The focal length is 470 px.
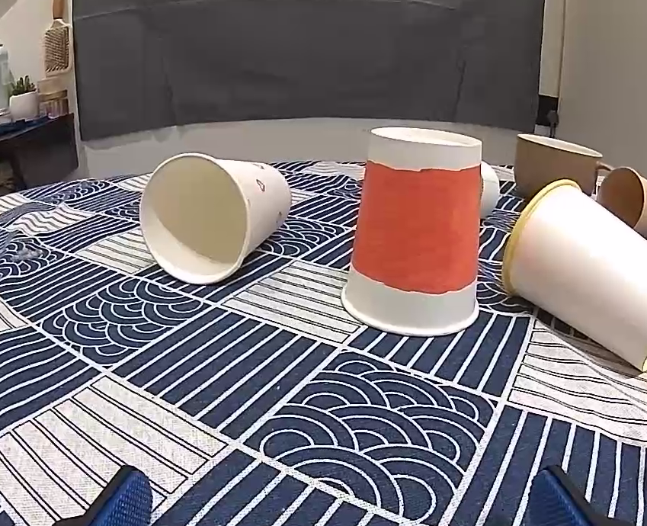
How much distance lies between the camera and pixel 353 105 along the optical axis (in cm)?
108.3

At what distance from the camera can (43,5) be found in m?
0.845

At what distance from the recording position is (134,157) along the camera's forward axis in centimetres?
103.5

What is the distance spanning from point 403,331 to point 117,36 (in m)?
1.034

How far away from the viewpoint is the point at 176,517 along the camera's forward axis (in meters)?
0.121

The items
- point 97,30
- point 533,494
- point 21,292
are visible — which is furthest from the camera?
point 97,30

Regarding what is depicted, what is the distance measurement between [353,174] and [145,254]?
285 mm

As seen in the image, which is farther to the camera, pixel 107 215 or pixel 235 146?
pixel 235 146

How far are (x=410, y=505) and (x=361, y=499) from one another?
15 mm

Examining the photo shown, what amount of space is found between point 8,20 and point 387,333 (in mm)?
1186

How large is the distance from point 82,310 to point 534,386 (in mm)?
234

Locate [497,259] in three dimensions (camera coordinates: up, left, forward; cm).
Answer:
(0.5, -12.2, 31.6)

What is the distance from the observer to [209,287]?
0.860ft

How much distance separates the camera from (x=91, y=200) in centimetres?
45.5

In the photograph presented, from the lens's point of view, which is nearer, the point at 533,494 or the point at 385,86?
the point at 533,494

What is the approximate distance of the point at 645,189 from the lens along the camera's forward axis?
35.5 cm

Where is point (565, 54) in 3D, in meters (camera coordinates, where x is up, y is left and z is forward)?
(0.608, -0.654, 1.095)

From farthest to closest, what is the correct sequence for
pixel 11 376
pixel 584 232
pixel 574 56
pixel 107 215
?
pixel 574 56, pixel 107 215, pixel 584 232, pixel 11 376

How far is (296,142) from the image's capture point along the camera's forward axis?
109.3cm

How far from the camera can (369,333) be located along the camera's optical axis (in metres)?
0.222

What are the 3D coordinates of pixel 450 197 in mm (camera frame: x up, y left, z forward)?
(30, -56, 203)

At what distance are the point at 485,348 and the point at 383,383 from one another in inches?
2.32

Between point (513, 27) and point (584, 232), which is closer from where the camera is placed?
point (584, 232)
